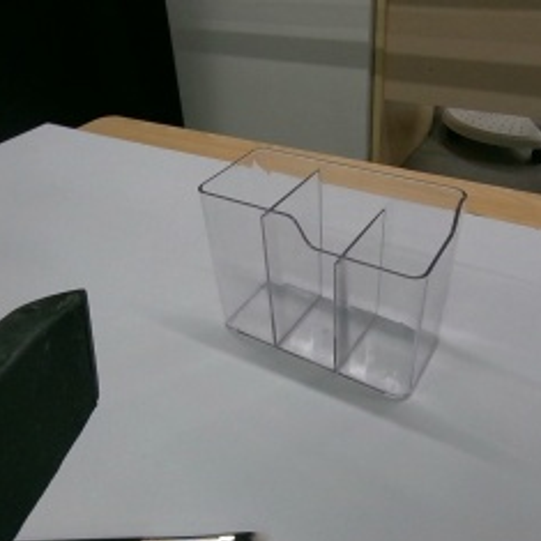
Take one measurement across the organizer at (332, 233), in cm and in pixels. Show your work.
Real size ≈ 11.3 cm
Opposite edges: (298, 355), (340, 164)
Size in pixels = √((340 − 298)² + (355 − 164)²) = 196 px
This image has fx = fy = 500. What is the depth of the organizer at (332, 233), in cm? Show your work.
Depth = focal length × real size ÷ size in pixels = 500 × 11.3 ÷ 196 = 28.8 cm
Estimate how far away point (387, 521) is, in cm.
22.2
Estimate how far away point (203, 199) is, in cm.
26.8
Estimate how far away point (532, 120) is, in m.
1.954
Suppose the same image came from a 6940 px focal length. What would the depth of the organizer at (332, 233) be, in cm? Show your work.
Depth = focal length × real size ÷ size in pixels = 6940 × 11.3 ÷ 196 = 400.1 cm
